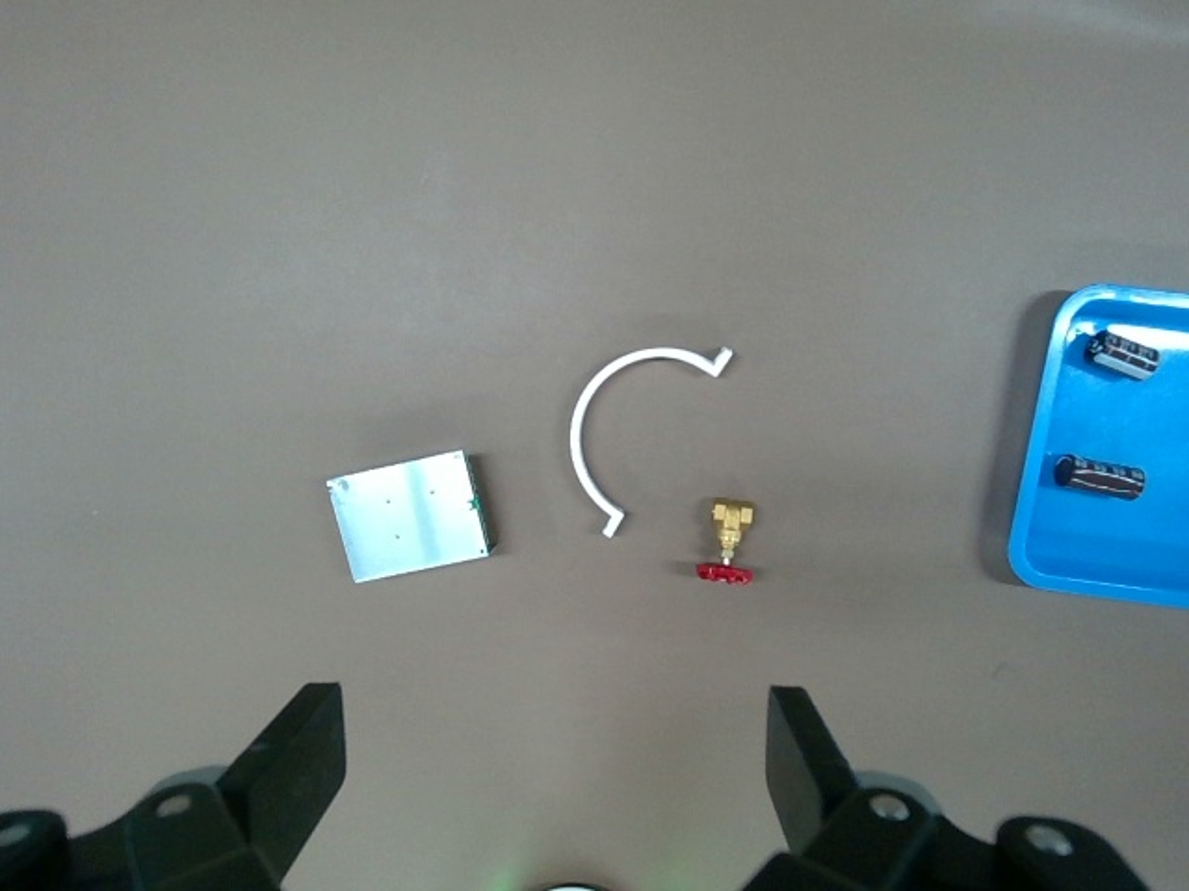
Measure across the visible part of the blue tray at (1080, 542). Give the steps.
True size ≈ 26.6 cm
Opposite edges: (1098, 284), (1098, 594)
Size in pixels = 594 - 284 = 310 px
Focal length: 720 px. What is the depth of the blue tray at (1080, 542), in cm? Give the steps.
Depth = focal length * true size / size in pixels = 720 * 26.6 / 310 = 61.8 cm
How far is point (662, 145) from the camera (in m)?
0.631
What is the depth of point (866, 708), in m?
0.684
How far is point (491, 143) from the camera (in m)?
0.639
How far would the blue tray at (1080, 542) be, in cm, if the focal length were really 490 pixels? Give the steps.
Depth = focal length * true size / size in pixels = 490 * 26.6 / 310 = 42.0 cm
